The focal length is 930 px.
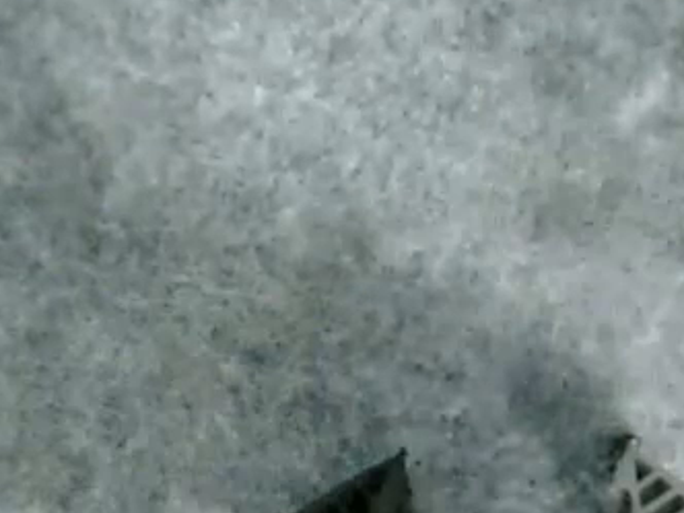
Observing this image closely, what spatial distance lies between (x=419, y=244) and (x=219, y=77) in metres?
0.032

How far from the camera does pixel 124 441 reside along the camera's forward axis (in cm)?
12.6

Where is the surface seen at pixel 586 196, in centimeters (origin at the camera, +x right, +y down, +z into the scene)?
(3.0, -0.7, 11.3)

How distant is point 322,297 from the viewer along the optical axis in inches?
4.69

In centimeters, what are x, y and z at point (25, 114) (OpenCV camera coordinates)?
(-4.0, -1.8, 12.8)

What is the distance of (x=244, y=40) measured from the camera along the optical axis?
0.397ft

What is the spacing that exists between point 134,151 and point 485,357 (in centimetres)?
5.2

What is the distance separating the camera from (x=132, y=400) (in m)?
0.126

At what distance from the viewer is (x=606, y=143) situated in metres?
0.112

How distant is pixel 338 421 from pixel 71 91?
0.054 metres

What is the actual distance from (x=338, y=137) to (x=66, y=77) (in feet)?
0.117

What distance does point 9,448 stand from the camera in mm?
131

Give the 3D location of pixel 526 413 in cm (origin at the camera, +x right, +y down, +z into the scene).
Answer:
(2.3, 2.0, 11.5)

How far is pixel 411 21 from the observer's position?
11.7cm

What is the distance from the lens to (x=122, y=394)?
0.126 meters

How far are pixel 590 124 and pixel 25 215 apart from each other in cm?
7.4

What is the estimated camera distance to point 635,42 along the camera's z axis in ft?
0.365
